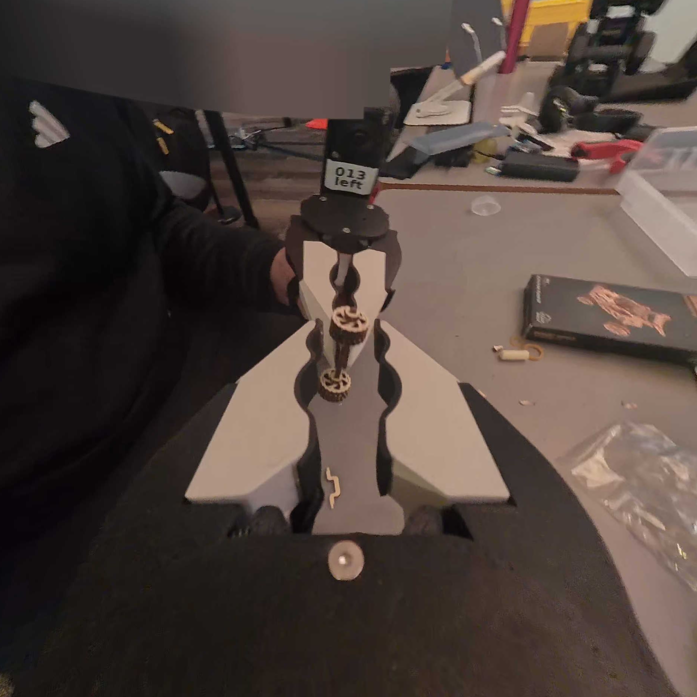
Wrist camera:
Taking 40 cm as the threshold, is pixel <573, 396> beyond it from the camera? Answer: no
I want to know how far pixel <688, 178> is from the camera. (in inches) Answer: Around 18 in.
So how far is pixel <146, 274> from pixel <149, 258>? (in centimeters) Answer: Estimated: 2 cm.
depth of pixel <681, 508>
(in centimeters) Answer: 21 cm.
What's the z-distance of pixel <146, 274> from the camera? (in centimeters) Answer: I'd say 30 cm.
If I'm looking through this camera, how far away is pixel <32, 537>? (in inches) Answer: 10 in, roughly.
